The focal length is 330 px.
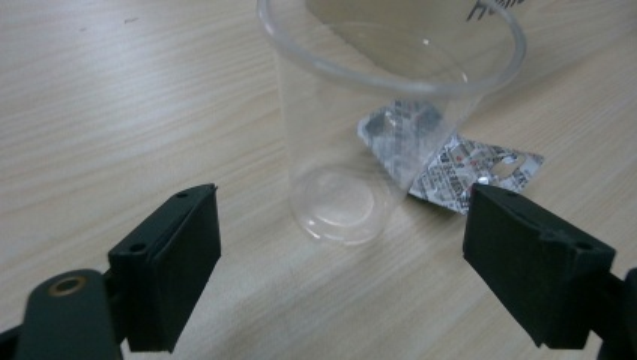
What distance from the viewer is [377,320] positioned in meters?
0.132

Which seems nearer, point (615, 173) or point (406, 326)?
point (406, 326)

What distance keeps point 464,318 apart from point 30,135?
23.0 centimetres

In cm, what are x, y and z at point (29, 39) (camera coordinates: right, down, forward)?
(-19.5, -9.5, 21.9)

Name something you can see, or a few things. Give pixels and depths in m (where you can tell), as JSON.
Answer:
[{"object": "wrapper", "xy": [464, 161], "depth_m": 0.171}, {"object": "clear plastic cup", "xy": [380, 113]}]

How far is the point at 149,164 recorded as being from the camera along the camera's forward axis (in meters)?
0.167

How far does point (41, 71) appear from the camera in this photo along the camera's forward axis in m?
0.201

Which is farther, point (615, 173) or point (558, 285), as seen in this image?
point (615, 173)

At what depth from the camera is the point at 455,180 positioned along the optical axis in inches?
6.31

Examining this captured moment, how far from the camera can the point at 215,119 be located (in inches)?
7.45

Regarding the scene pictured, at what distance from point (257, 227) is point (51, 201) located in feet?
0.314

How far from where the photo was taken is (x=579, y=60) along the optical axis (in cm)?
26.8

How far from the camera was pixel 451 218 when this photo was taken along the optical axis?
0.163 meters

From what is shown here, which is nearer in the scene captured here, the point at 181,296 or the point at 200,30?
the point at 181,296

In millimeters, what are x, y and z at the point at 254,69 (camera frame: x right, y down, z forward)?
(-43, -75, 221)

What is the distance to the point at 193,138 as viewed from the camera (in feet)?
0.587

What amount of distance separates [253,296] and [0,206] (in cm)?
12.2

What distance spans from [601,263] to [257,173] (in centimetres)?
13.9
